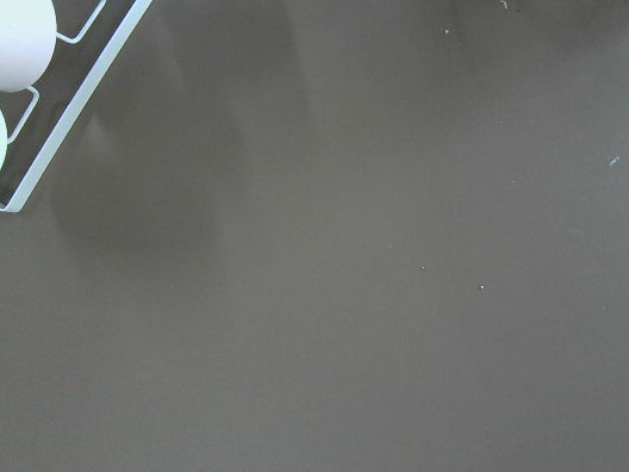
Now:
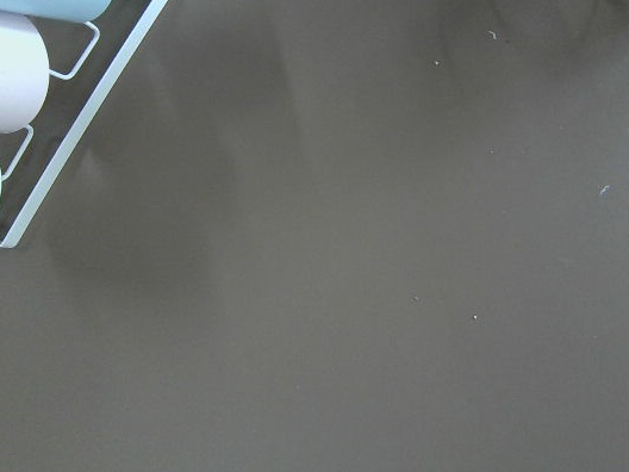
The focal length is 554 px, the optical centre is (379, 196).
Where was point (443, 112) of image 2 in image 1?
[453, 81]
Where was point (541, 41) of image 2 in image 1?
[553, 10]
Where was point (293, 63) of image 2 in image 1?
[302, 30]
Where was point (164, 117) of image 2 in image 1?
[171, 82]
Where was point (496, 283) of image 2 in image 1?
[503, 252]
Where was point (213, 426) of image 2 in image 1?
[217, 392]
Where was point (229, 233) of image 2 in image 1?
[235, 199]
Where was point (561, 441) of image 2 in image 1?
[566, 411]
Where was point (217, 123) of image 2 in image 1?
[224, 89]
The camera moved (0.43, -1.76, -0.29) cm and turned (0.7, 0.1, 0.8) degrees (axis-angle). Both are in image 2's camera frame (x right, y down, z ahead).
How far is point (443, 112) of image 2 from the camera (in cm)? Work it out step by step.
In image 1: (453, 81)
Lens distortion: small
Corrected for the turn = (453, 81) rotated by (-0.7, -0.1, -0.8) degrees = (450, 87)
Disparity in y = 87 − 112 = -25 px
Pixels from centre = 87 − 196 = -109 px
Depth = (focal length × move down − pixels from centre × move ahead) ÷ disparity = (554 × (-1.76) − (-109) × (-0.29)) ÷ (-25) = (-975.04 − 31.61) ÷ (-25) = -1006.65 ÷ (-25) = 40.3 cm
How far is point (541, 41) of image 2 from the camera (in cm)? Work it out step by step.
In image 1: (553, 10)
Lens distortion: small
Corrected for the turn = (553, 10) rotated by (-0.7, -0.1, -0.8) degrees = (549, 15)
Disparity in y = 15 − 41 = -26 px
Pixels from centre = 15 − 196 = -181 px
Depth = (focal length × move down − pixels from centre × move ahead) ÷ disparity = (554 × (-1.76) − (-181) × (-0.29)) ÷ (-26) = (-975.04 − 52.49) ÷ (-26) = -1027.53 ÷ (-26) = 39.5 cm
